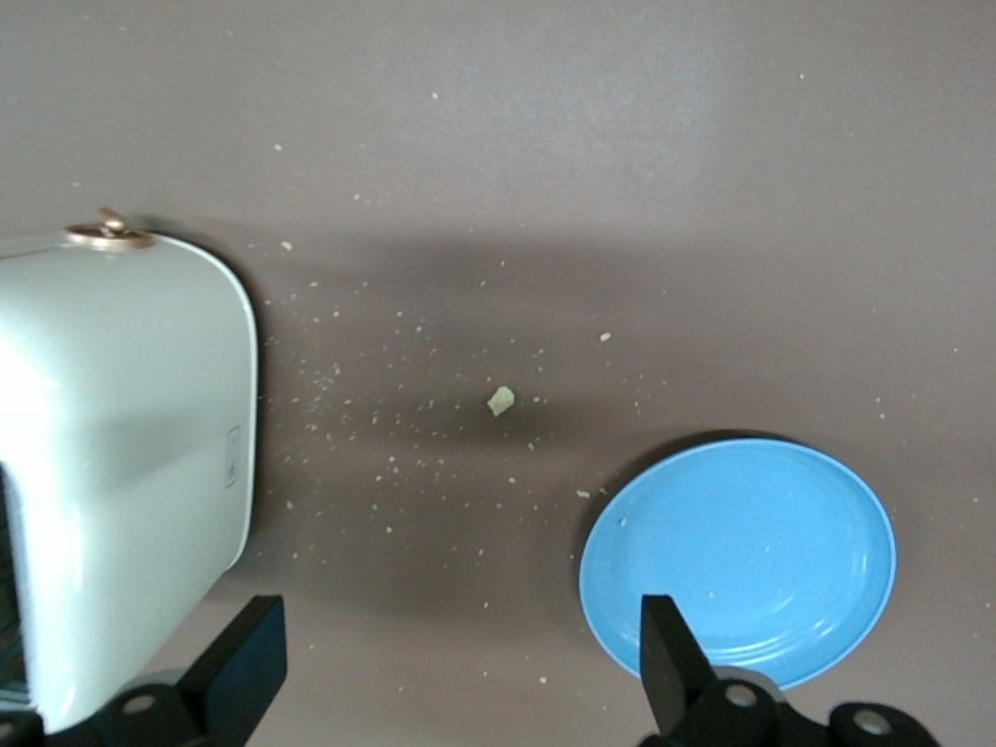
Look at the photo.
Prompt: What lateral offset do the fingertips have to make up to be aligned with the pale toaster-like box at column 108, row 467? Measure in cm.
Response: Maybe 15.2 centimeters to the left.

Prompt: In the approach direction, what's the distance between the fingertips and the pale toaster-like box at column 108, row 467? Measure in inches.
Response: It's 3.3 inches.

